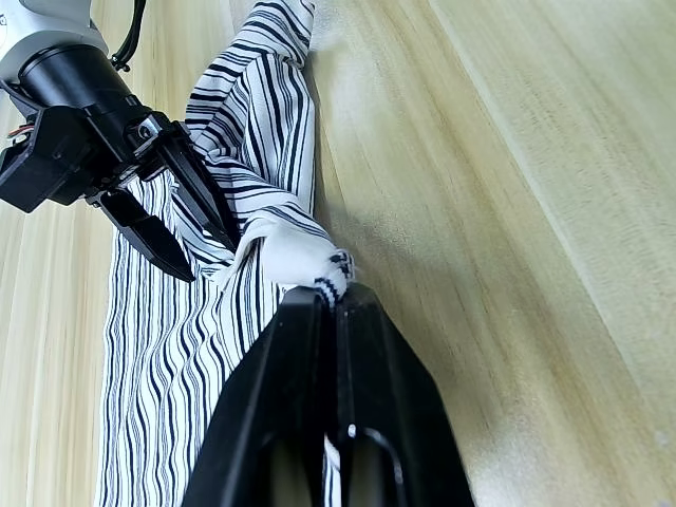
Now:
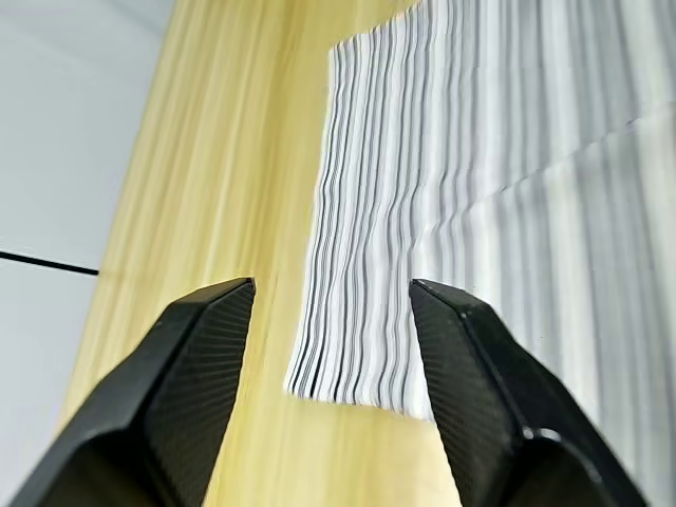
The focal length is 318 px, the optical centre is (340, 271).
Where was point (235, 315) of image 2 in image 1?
on the gripper
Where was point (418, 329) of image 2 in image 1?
on the gripper
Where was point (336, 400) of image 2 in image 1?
out of view
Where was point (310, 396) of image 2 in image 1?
out of view
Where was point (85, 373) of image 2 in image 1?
out of view
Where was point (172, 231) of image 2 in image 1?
[2, 402]
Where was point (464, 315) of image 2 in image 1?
on the gripper
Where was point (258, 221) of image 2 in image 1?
[76, 377]
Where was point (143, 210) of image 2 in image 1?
out of view
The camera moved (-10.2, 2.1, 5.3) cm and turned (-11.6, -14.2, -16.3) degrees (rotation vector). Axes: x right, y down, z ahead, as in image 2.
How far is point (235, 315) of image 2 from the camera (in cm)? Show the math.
Match in image 1: it moves with the camera, so can't triangulate
Depth: about 8.6 cm
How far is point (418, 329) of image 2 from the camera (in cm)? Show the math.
Match in image 1: it moves with the camera, so can't triangulate
Depth: about 9.5 cm
